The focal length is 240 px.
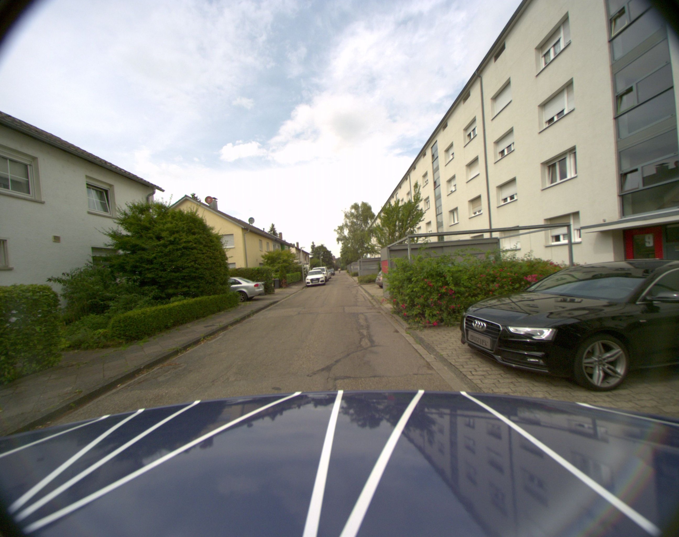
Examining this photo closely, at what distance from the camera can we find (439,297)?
5869mm

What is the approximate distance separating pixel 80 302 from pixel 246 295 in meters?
6.81

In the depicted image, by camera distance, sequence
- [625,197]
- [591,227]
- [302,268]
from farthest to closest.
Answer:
1. [302,268]
2. [591,227]
3. [625,197]

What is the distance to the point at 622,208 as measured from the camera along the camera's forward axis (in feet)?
28.3

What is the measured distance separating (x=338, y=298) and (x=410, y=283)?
21.6ft

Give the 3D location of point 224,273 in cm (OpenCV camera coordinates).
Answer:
(-515, 9, 1059)

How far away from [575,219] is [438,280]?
947 cm

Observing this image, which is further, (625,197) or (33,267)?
(625,197)

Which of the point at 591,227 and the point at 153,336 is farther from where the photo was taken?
the point at 591,227

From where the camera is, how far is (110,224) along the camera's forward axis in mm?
9578

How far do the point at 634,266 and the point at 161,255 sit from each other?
16.9 meters

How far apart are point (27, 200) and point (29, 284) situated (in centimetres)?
254

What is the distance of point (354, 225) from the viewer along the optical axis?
52.2 meters

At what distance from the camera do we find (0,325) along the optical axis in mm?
3595

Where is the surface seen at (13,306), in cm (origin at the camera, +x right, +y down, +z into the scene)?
(-511, 56, 372)

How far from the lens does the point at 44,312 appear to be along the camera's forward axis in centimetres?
409

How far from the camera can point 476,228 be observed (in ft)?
58.1

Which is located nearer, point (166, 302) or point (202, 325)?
point (202, 325)

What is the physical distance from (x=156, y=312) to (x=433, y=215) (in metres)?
25.4

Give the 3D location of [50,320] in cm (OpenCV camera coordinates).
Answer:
(-512, 87, 420)

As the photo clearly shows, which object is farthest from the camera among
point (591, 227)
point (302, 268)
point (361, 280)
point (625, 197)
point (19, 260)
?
point (302, 268)

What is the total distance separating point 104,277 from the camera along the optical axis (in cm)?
701

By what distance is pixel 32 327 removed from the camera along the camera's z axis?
3.95 m
